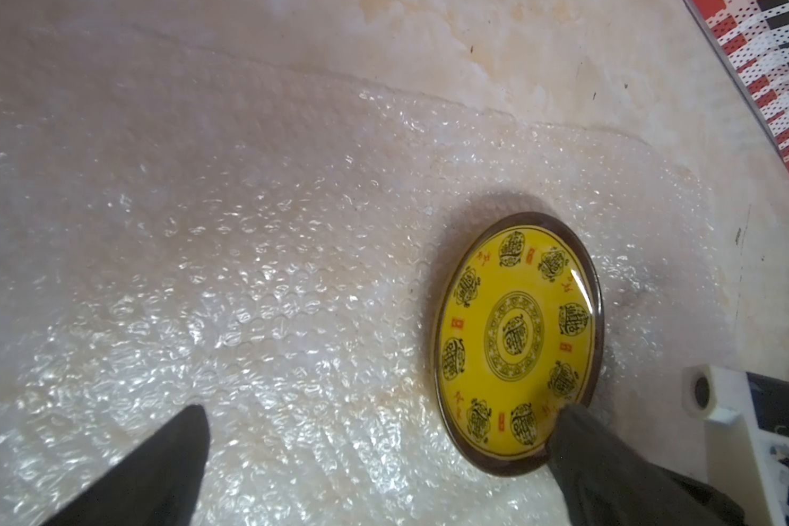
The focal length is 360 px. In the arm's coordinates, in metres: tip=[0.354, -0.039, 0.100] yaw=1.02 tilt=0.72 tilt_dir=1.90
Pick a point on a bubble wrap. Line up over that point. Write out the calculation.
Bubble wrap: at (195, 294)
Where the gripper would land: (290, 347)
Offset right in the image ~ -0.041 m
Offset up in the image ~ 0.027 m
Image right, in the arm's axes = (cos(yaw), sin(yaw)) = (cos(1.02), sin(1.02)) = (0.523, 0.852)
Image up, in the arm's axes = (-sin(yaw), cos(yaw)) = (-0.852, 0.523)
Move = offset right * image right + offset up * image up = -0.041 * (0.523, 0.852) + 0.027 * (-0.852, 0.523) = (-0.044, -0.021) m
Target = tip + move = (0.354, -0.039) + (-0.044, -0.021) = (0.310, -0.060) m
Distance to move = sqrt((-0.044)**2 + (-0.021)**2) = 0.049 m
Already lined up (within 0.02 m)? 0.049 >= 0.02, so no
